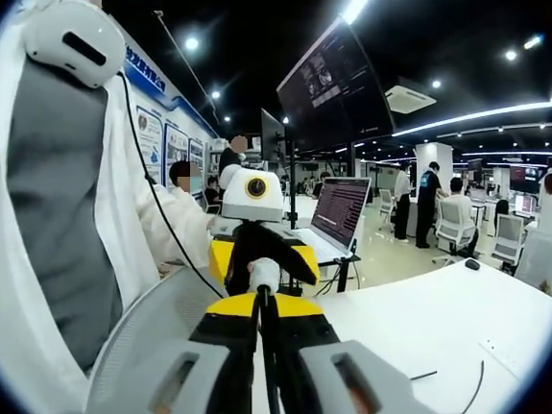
Operator: Distance of pixel column 147, row 138 from the lens, in m? Use a full sentence.
Robot: The camera is separated from pixel column 147, row 138 by 2.09 m.
Operator: In this picture, how far from the camera is pixel column 356, row 285, in m? Use a full sentence.
Robot: Along the camera's viewing axis, pixel column 356, row 285 is 2.04 m out.
Operator: Distance to pixel column 413, row 286 exceeds distance to pixel column 242, row 303 by how much, in m? Use a full sentence.
Robot: The depth offset of pixel column 413, row 286 relative to pixel column 242, row 303 is 0.51 m.
Operator: From where this photo was taken, how far away is pixel column 285, row 232, in m? Use a full sentence.
Robot: Pixel column 285, row 232 sits 0.23 m from the camera.
Operator: Say the depth of pixel column 405, row 86. (in m) Use a full sentence.
Robot: Pixel column 405, row 86 lies at roughly 2.20 m from the camera.
Operator: Say the depth of pixel column 268, row 115. (in m) Use a full sentence.
Robot: The z-distance from the camera to pixel column 268, row 115 is 1.43 m.
